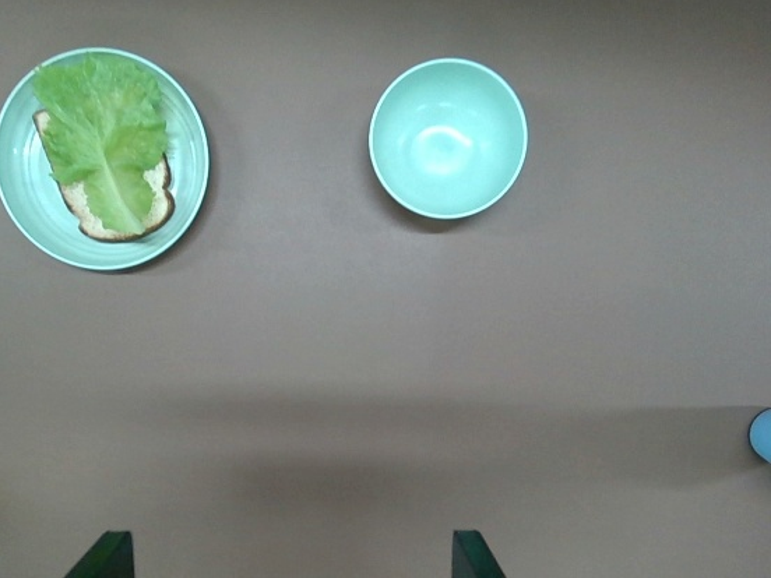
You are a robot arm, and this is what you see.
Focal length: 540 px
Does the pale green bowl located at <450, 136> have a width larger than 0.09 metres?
yep

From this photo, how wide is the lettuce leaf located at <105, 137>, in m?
~0.112 metres

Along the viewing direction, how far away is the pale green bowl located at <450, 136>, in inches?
~19.6 inches

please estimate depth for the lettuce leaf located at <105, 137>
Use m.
~0.479 metres

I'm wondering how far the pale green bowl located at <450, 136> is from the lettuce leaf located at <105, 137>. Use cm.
~31.2 centimetres

